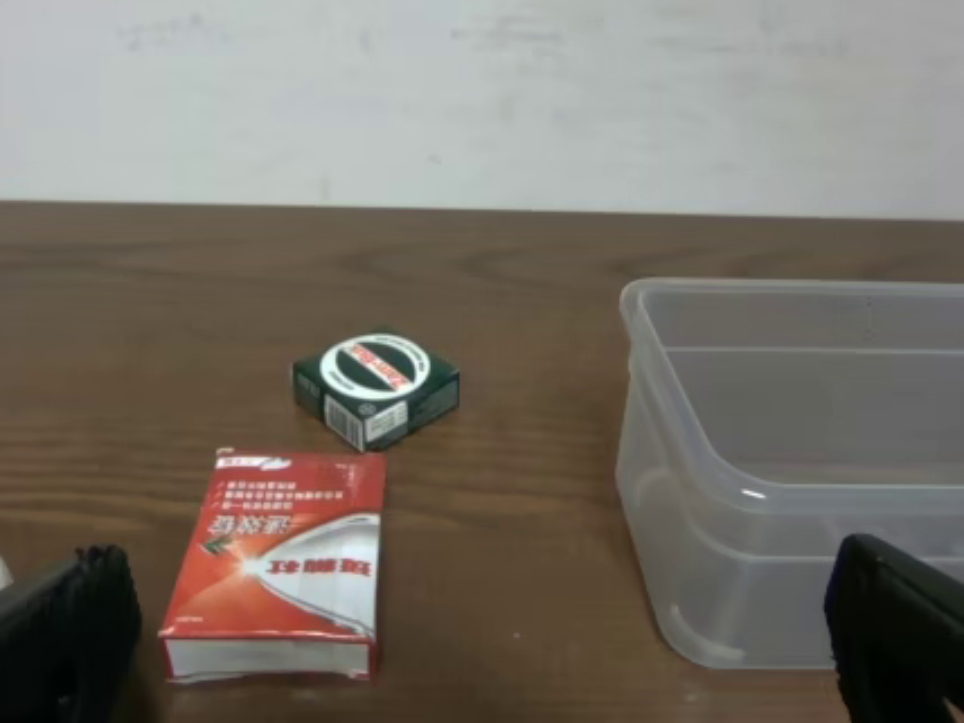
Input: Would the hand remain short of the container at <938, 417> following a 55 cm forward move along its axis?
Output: no
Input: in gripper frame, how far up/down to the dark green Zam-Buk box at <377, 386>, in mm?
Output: The up/down offset of the dark green Zam-Buk box at <377, 386> from the tool axis, in the tool frame, is 117 mm down.
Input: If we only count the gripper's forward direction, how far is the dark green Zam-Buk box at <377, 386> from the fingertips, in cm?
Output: The dark green Zam-Buk box at <377, 386> is 24.0 cm ahead.
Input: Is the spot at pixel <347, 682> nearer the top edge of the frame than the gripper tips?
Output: No.
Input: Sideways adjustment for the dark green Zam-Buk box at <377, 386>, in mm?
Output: That's 44 mm left.
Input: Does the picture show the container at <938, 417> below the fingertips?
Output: No.
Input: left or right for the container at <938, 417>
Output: That's right.
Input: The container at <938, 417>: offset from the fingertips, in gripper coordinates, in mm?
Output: Measured from the fingertips in gripper coordinates, the container at <938, 417> lies 226 mm right, 123 mm down and 221 mm forward.
